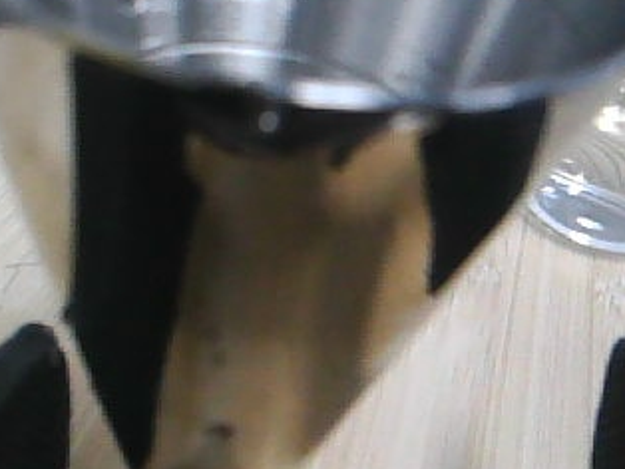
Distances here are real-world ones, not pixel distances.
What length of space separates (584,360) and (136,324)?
0.14 m

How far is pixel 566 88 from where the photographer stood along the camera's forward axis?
99 millimetres

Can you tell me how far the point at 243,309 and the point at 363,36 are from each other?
6.6cm

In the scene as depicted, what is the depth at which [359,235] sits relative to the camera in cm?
7.6

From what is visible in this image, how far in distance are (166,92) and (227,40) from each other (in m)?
0.07

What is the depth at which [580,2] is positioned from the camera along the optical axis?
0.12 meters

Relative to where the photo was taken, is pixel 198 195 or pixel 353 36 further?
pixel 353 36

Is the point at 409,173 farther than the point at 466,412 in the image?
No

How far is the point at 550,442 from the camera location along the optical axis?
0.18 m

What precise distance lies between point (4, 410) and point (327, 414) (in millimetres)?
31

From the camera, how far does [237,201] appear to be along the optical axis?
6.7cm

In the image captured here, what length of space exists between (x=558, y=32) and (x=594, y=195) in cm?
10.4

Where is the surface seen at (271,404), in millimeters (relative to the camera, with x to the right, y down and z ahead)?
(-4, 15, 90)

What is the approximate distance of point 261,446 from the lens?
96 millimetres

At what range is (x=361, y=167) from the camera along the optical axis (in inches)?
2.65

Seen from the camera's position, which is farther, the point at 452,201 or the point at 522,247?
the point at 522,247

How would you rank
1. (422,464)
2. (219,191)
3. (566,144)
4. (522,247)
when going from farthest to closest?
1. (522,247)
2. (422,464)
3. (566,144)
4. (219,191)

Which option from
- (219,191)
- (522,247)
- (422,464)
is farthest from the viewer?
(522,247)

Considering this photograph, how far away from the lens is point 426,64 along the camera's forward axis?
0.424 feet

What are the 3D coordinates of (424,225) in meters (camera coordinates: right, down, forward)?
(0.009, -0.001, 0.081)

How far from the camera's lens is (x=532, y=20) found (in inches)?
4.79

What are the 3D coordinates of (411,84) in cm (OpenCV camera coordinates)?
(1.3, -2.0, 13.0)
